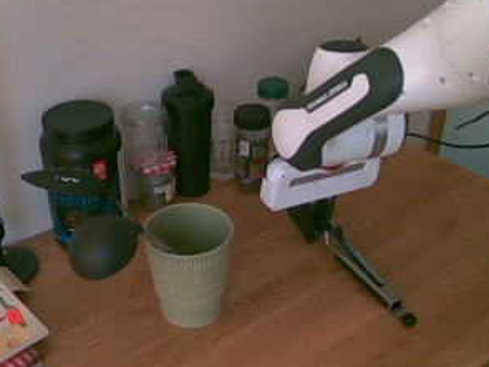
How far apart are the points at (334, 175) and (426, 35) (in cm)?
39.7
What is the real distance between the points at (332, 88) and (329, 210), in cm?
35.9
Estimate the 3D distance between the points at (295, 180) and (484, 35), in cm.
44.8
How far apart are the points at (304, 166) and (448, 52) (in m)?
0.26
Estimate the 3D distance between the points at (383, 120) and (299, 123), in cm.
11.5
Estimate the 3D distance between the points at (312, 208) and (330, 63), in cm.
25.6
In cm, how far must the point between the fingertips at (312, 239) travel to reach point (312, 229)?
3.6
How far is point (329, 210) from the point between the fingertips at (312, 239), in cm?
6.9
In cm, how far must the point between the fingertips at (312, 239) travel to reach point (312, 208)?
8.1
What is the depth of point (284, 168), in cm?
96.2
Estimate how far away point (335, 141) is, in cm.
81.0
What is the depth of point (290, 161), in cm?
83.4
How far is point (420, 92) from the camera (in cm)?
65.5
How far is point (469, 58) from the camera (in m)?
0.59
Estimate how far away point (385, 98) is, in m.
0.67
